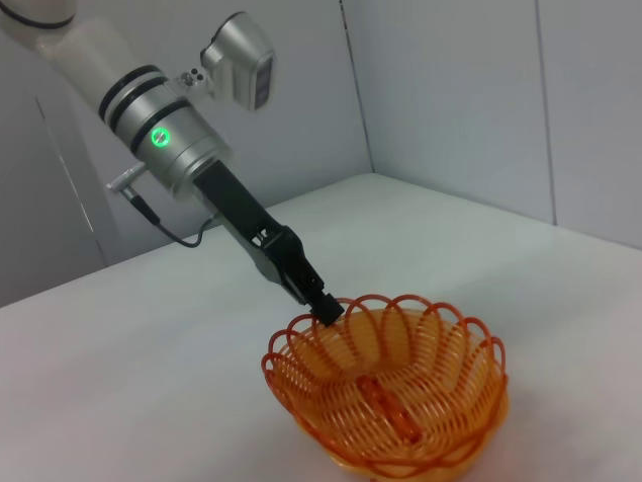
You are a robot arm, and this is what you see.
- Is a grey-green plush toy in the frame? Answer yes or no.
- No.
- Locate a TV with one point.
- I don't see any TV in this image.
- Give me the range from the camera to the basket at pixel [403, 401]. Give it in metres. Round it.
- ~0.39 m.
